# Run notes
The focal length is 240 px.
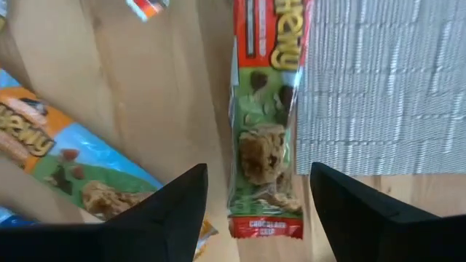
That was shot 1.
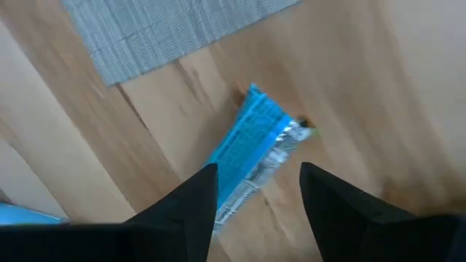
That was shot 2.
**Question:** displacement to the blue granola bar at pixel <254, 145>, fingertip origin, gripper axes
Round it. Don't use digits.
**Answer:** Left zero centimetres, up one centimetre, forward one centimetre.

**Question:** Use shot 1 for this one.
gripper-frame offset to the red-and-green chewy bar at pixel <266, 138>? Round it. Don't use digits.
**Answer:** Right zero centimetres, up two centimetres, back one centimetre.

